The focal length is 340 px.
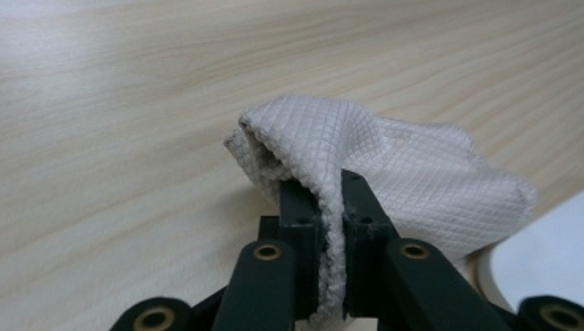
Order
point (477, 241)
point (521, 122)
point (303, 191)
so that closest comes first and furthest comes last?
point (303, 191), point (477, 241), point (521, 122)

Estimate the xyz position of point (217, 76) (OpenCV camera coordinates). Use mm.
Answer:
(-37, -44, 171)

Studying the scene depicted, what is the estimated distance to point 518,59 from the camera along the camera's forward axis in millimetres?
245

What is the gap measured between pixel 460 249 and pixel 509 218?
2.4cm

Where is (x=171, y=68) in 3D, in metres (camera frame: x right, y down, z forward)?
(-0.059, -0.047, 0.168)

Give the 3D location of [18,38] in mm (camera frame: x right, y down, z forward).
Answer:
(-125, -58, 157)

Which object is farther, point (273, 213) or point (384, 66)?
point (384, 66)

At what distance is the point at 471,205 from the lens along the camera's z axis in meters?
0.115

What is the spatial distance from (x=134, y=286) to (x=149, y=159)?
5.0 centimetres

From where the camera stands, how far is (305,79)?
18.4 cm

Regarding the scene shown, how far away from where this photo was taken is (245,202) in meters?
0.137

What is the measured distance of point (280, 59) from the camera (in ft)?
0.619

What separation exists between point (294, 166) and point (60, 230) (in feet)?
0.284

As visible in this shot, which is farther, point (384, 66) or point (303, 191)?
point (384, 66)

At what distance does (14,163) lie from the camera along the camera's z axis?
0.411 ft

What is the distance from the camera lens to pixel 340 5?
23.2 cm

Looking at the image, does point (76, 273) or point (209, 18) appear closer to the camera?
point (76, 273)

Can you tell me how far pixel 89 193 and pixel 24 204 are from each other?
0.020m

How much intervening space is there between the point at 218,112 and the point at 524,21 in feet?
0.887

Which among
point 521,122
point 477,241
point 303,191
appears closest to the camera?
point 303,191

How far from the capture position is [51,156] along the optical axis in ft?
0.426

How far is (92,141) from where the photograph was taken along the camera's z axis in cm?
13.7
